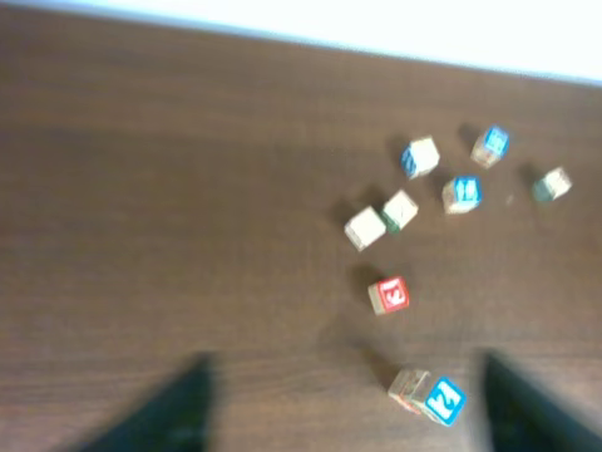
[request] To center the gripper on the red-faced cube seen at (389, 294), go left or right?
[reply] From what I can see, right.
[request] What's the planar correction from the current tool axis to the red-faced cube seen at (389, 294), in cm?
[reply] Move 4.1 centimeters right and 17.8 centimeters down.
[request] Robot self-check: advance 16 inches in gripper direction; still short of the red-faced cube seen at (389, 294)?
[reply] No
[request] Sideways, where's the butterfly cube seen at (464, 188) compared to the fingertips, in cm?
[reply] Estimate: 13.6 centimeters right.
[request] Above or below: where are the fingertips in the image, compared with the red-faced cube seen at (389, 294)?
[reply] The fingertips appear below the red-faced cube seen at (389, 294) in the image.
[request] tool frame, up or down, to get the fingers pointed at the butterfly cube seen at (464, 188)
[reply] Shift down.
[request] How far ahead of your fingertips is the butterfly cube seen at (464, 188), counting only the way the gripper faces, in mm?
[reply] That'd be 383 millimeters.
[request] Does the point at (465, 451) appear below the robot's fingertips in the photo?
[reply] Yes.
